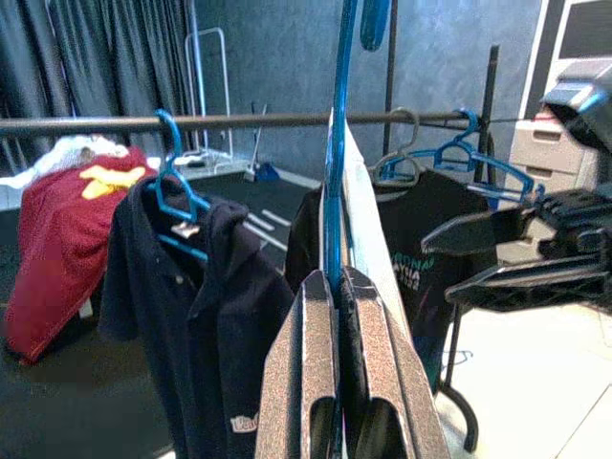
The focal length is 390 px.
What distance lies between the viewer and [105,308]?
570mm

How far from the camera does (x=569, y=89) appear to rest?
202 millimetres

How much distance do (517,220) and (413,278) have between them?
0.507 meters

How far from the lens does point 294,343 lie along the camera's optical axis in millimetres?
76

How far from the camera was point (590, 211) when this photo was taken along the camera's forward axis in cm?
20.8

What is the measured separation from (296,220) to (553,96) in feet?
1.897

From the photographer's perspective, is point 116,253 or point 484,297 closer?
point 484,297

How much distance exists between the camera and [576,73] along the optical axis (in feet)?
0.671

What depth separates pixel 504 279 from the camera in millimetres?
200

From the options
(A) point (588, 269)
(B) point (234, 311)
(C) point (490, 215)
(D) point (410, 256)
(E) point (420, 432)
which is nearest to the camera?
(E) point (420, 432)

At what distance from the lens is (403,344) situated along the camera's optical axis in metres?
0.075

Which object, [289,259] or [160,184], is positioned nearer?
[160,184]

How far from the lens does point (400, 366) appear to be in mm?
71

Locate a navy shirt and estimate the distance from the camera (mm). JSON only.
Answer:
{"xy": [190, 305], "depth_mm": 495}

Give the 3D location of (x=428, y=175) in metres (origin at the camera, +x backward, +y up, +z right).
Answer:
(-0.699, 0.091, 0.212)

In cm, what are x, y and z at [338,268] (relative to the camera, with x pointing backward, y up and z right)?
(-10.3, -1.1, 0.7)

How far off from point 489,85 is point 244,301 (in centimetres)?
73.1

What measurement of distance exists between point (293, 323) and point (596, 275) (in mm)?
177
